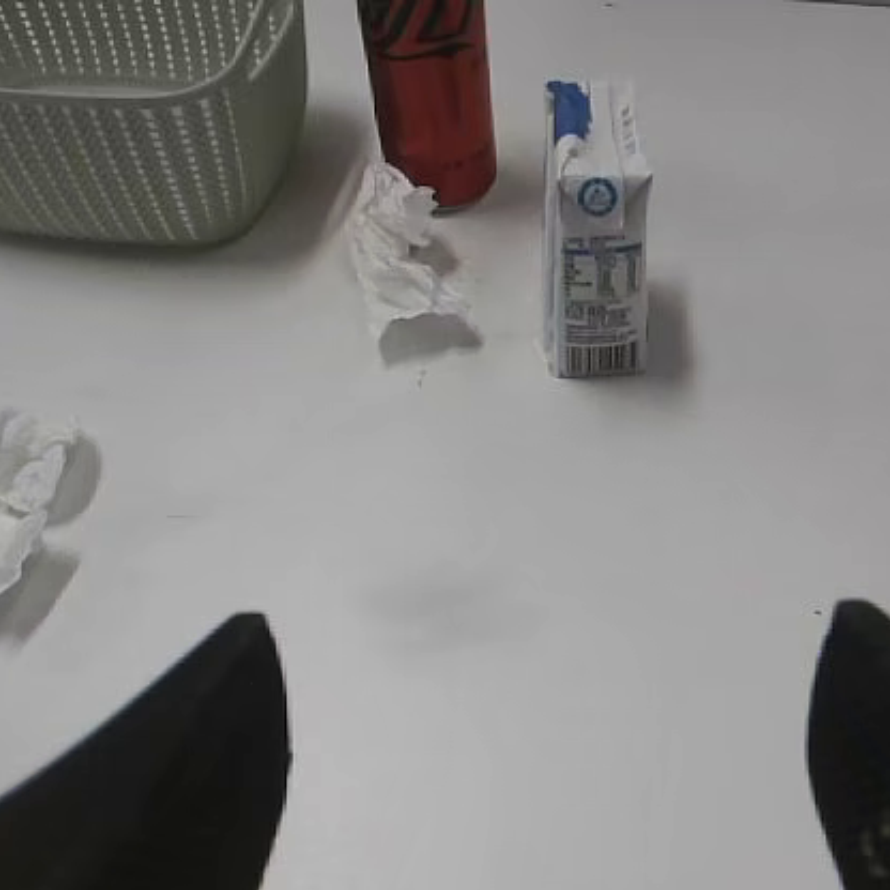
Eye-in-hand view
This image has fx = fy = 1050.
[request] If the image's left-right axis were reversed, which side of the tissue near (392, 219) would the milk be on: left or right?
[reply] left
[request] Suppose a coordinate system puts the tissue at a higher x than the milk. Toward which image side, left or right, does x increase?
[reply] left
